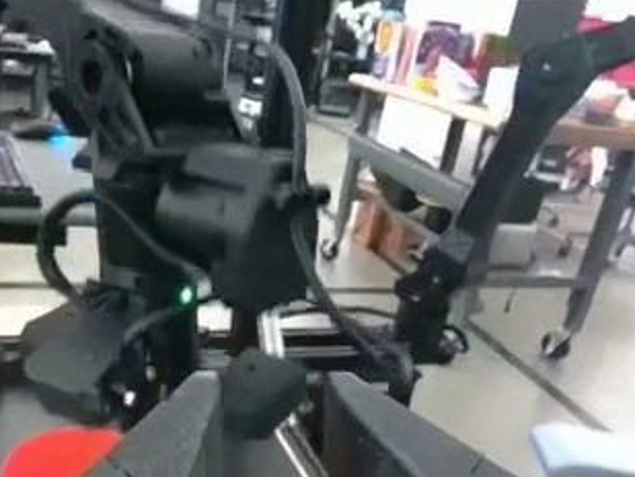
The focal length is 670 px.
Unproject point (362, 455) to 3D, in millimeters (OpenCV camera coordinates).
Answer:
(6, 28, 85)

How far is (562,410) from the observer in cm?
280.4

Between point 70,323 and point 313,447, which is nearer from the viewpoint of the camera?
point 70,323

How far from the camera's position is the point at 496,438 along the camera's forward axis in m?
2.485

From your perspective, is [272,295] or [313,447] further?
[313,447]

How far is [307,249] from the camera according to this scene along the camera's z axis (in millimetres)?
337

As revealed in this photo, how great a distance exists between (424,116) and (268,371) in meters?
3.256

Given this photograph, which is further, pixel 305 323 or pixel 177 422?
pixel 305 323

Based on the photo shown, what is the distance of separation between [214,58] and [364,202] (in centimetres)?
362.7

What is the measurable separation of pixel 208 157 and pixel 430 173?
2.968m

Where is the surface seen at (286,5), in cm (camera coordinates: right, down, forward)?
(-3.4, -23.4, 68.8)

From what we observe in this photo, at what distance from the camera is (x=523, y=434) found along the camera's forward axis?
2.541 m

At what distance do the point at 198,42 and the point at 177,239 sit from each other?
0.365 ft

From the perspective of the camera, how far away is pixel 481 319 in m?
3.558

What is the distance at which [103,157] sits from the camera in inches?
13.80

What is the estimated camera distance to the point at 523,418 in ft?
8.738

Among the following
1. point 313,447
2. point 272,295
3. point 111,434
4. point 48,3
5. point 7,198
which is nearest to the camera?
point 272,295

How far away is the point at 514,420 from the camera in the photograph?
2.632 meters

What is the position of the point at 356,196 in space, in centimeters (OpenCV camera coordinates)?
(20.8, -24.0, 398.8)

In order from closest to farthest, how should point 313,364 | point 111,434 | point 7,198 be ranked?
point 111,434 < point 313,364 < point 7,198

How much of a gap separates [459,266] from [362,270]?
108.90 inches

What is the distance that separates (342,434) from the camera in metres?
0.094

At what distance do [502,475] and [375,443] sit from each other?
1.5cm
